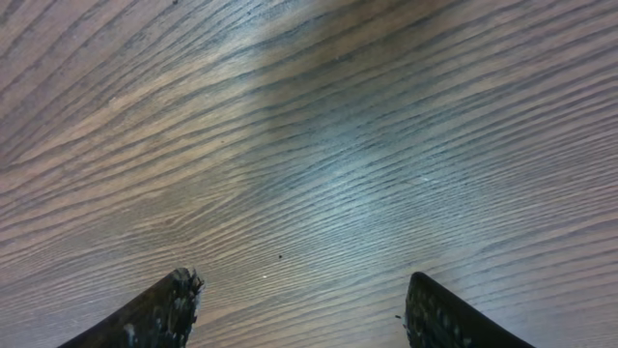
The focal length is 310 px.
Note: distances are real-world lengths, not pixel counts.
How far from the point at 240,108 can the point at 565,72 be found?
13.9cm

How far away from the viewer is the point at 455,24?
0.121 meters

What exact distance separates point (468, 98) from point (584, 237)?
0.113 metres

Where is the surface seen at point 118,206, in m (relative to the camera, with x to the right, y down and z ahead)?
(-0.117, 0.021, 0.193)

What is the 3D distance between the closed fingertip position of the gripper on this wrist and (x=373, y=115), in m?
0.085

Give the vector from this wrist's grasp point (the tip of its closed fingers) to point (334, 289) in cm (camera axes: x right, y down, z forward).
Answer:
(2.0, 4.6, 12.3)

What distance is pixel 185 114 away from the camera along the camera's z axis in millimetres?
154

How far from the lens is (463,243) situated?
0.183 m

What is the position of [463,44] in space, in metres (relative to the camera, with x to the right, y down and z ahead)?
(0.063, -0.051, 0.124)

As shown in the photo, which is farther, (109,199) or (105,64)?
(109,199)

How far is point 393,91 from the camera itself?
13.8 cm

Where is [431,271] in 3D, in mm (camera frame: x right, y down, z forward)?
(80, 63, 198)

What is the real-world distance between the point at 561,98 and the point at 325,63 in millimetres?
101

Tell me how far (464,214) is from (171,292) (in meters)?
0.153

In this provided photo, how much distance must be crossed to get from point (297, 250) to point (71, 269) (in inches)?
6.96

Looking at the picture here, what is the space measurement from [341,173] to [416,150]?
0.039 meters

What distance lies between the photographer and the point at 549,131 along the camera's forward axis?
14.0 centimetres

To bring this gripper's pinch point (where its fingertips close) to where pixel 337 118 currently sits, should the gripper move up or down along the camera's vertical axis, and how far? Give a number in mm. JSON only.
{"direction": "up", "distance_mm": 60}

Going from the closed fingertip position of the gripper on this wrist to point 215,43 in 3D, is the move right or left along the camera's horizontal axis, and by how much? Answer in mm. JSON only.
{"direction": "left", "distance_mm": 39}

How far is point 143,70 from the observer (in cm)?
14.3

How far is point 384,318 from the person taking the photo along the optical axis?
0.757ft

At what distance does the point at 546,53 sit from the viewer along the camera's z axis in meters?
0.123

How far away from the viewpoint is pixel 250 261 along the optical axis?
0.688 ft

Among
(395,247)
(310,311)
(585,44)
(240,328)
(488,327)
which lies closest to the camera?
(488,327)

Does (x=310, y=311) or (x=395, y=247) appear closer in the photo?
(x=395, y=247)

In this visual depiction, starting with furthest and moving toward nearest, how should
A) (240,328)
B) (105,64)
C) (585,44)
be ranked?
(240,328), (105,64), (585,44)

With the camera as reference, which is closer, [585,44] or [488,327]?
[488,327]
